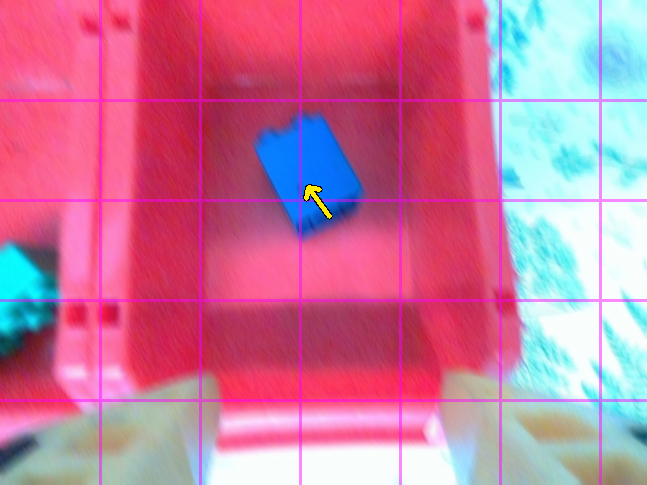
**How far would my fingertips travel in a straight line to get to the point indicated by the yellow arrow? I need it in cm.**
~8.9 cm

